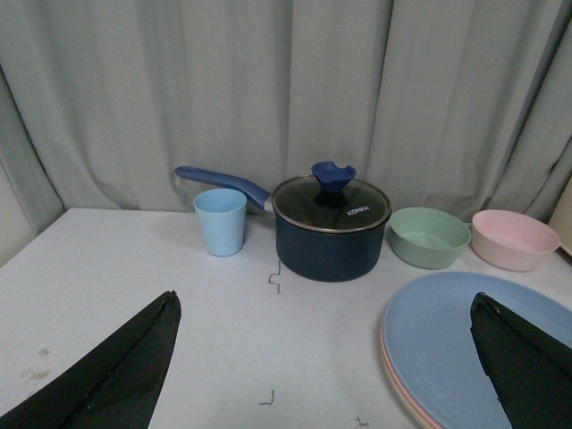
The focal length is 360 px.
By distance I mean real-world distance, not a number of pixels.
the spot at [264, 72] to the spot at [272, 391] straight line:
40.5 cm
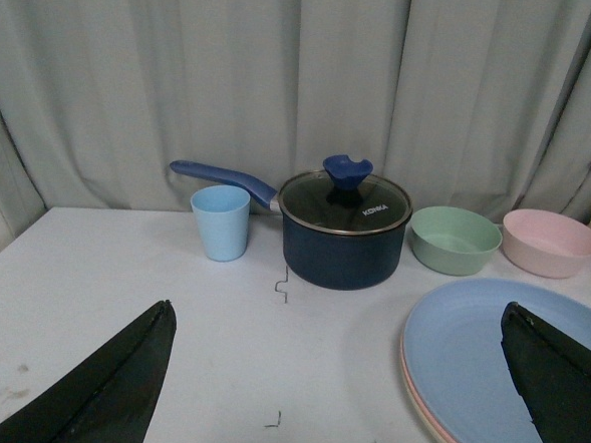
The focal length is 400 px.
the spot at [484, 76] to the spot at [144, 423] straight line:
55.0 cm
